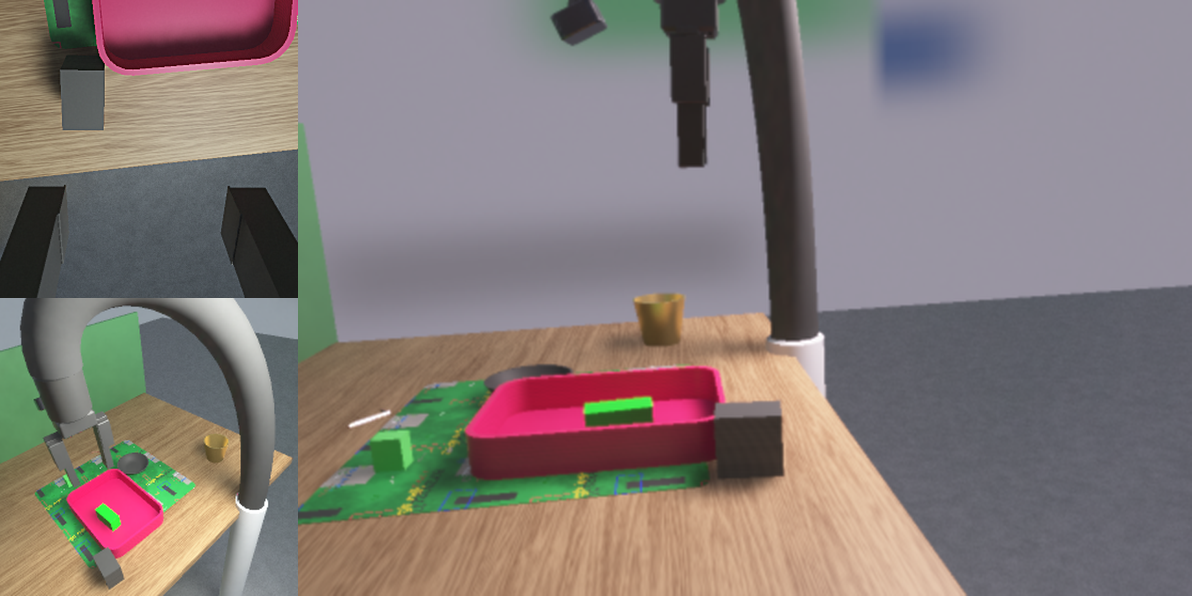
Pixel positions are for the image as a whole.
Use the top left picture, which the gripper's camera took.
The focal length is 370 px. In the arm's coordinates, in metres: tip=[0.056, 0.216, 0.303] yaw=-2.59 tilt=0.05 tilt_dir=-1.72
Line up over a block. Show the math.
Block: pixel (82, 93)
Where the gripper would land: (121, 47)
Offset right in the image ≈ -0.040 m
Offset up in the image ≈ -0.033 m
Image right, in the arm's axes = (cos(yaw), sin(yaw)) = (cos(-2.59), sin(-2.59)) = (-0.852, -0.524)
Image up, in the arm's axes = (-sin(yaw), cos(yaw)) = (0.524, -0.852)
Move = offset right * image right + offset up * image up = -0.040 * (-0.852, -0.524) + (-0.033) * (0.524, -0.852) = (0.017, 0.049) m
Target = tip + move = (0.056, 0.216) + (0.017, 0.049) = (0.073, 0.265) m
Distance to move = sqrt(0.017^2 + 0.049^2) = 0.052 m
Lined up before the move (within 0.02 m)? 0.052 >= 0.02, so no
